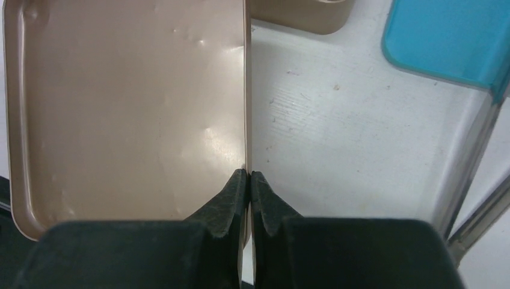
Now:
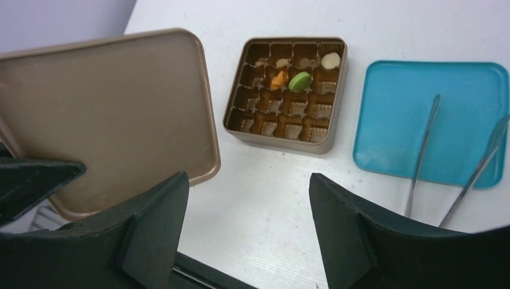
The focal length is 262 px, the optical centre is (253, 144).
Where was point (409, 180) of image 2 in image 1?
[472, 91]
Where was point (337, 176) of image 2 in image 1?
[349, 76]
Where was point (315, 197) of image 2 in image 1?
on the gripper
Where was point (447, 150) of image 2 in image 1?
out of view
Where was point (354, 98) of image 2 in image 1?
out of view
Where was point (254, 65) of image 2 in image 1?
out of view
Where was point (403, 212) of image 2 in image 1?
[453, 144]
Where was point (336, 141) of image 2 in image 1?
[354, 10]
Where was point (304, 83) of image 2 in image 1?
out of view
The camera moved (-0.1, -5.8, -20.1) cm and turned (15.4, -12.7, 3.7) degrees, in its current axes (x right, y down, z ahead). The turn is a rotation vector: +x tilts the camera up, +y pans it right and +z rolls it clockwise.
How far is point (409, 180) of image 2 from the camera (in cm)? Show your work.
Same point in image 1: (472, 91)
Lens distortion: small
Without the rotation = (472, 91) rotated by (-15.4, 12.7, -3.7) degrees = (583, 139)
Parallax in x = 583 − 409 = 174 px
Pixels from centre = 583 − 253 = 330 px
Depth = (focal length × move right − pixels from centre × move ahead) ÷ parallax = (262 × (-0.1) − 330 × (-20.1)) ÷ 174 = (-26.2 − (-6633)) ÷ 174 = 6606.8 ÷ 174 = 38.0 cm
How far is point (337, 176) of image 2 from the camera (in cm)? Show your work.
Same point in image 1: (349, 76)
Lens distortion: small
Without the rotation = (349, 76) rotated by (-15.4, 12.7, -3.7) degrees = (414, 136)
Parallax in x = 414 − 337 = 77 px
Pixels from centre = 414 − 253 = 161 px
Depth = (focal length × move right − pixels from centre × move ahead) ÷ parallax = (262 × (-0.1) − 161 × (-20.1)) ÷ 77 = (-26.2 − (-3236.1)) ÷ 77 = 3209.9 ÷ 77 = 41.7 cm
